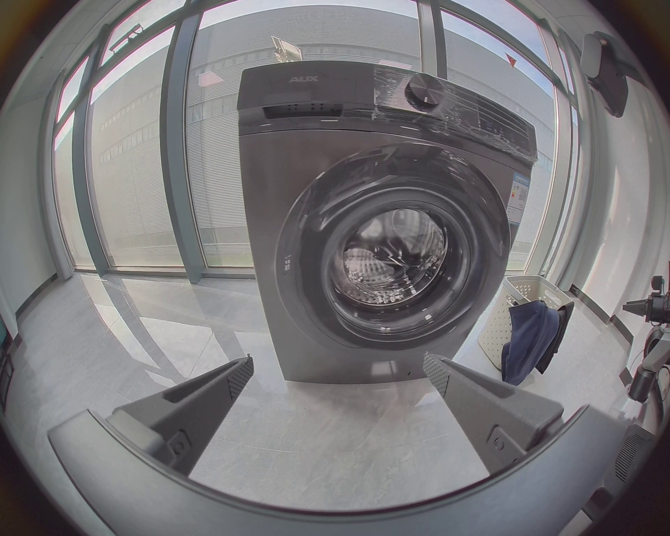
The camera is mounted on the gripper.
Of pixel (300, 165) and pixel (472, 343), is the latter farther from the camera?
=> Yep
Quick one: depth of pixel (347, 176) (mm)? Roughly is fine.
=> Approximately 247 millimeters
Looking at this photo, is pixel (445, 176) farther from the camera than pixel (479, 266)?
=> Nope
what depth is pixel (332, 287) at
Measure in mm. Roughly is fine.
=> Approximately 383 millimeters
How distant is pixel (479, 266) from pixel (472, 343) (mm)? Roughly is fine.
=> Approximately 663 millimeters
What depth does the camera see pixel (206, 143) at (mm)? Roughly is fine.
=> Approximately 810 millimeters
